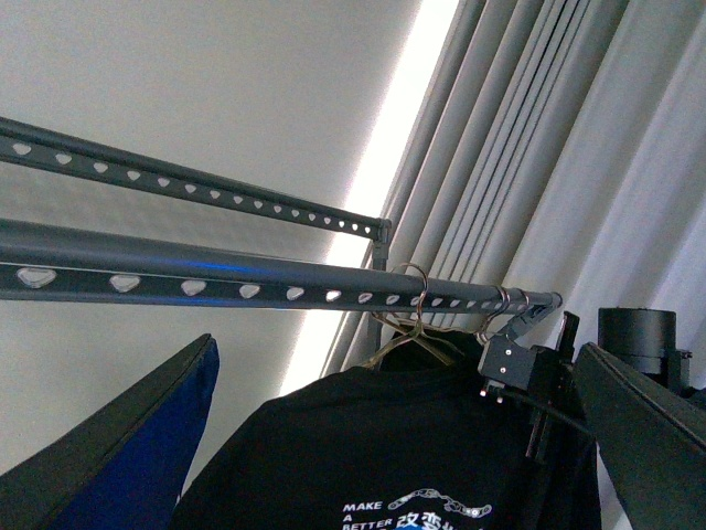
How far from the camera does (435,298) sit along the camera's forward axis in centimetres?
57.8

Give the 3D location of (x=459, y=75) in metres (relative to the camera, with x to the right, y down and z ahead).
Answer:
(0.305, -0.559, 1.252)

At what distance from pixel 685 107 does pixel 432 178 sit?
638 millimetres

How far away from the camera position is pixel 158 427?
0.252ft

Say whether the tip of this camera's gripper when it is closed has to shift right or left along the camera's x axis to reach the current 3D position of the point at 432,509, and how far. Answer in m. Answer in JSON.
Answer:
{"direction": "right", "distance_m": 0.065}

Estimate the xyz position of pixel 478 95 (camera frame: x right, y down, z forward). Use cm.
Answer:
(36.4, -50.8, 126.9)

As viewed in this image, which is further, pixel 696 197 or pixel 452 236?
pixel 452 236

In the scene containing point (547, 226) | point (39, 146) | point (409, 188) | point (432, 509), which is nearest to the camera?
point (432, 509)

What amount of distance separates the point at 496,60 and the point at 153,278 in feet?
3.773

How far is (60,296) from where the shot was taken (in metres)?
0.287

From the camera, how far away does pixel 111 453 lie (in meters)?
0.065

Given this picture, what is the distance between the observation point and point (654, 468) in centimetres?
7.9

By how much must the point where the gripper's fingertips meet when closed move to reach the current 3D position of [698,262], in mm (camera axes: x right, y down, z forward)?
(661, -36, 744)

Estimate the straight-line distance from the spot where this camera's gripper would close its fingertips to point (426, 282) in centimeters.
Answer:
45.8

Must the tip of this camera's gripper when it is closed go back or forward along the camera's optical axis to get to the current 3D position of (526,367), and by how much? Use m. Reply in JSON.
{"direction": "forward", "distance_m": 0.250}

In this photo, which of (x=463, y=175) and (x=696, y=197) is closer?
(x=696, y=197)

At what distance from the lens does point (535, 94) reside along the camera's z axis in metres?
1.076

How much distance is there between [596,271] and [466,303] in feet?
1.580

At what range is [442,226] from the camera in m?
1.303

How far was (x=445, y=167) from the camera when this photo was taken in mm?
1355

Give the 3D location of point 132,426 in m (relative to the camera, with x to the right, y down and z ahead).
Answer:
(-0.036, 0.025, 0.071)

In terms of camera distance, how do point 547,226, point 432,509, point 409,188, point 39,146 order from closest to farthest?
point 432,509, point 39,146, point 547,226, point 409,188

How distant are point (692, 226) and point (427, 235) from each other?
2.083 feet

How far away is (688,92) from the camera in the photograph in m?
0.894

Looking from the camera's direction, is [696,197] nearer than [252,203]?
Yes

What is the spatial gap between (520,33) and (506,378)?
112.3cm
